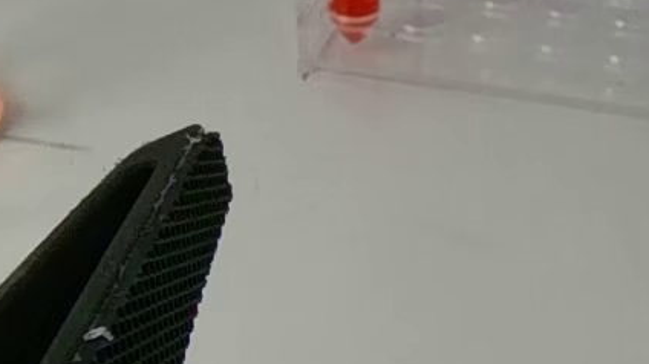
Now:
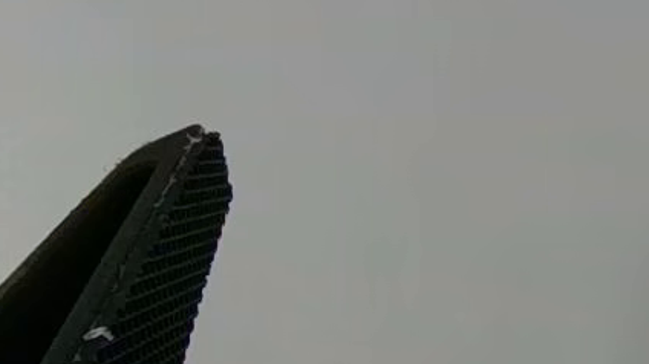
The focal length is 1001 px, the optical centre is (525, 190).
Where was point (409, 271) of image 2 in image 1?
out of view
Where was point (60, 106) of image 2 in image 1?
out of view
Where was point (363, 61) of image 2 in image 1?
out of view
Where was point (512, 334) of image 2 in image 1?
out of view
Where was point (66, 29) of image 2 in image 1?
out of view
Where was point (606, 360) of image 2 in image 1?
out of view
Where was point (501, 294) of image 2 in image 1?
out of view
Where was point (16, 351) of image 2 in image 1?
on the gripper
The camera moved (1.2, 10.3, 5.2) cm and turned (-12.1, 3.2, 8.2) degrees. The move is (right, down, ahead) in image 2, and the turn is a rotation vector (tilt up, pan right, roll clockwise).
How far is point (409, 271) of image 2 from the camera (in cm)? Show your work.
Match in image 1: out of view, so can't triangulate
Depth by eye: about 24.5 cm
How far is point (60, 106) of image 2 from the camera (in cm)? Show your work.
Match in image 1: out of view, so can't triangulate
Depth by eye: about 27.6 cm
